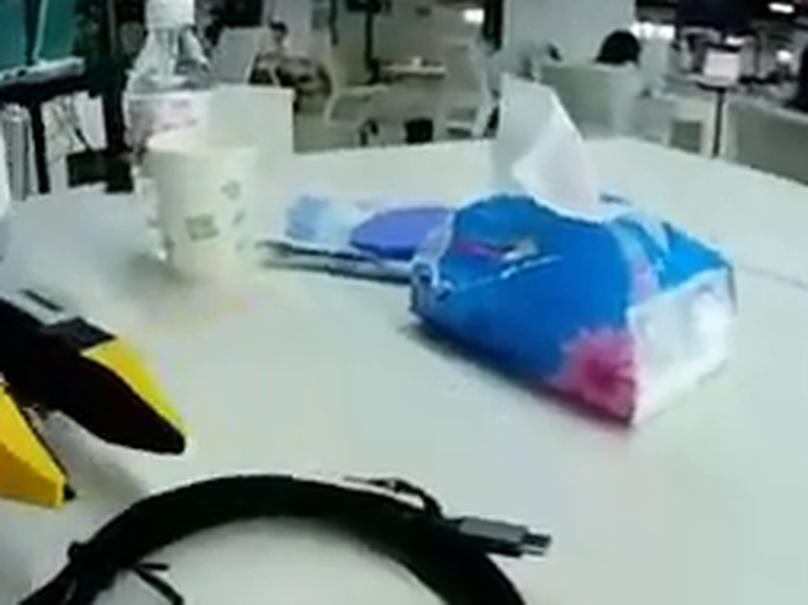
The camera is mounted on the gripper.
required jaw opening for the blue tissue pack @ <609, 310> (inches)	4
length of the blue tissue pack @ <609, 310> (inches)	6
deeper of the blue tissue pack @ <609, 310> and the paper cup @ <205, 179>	paper cup
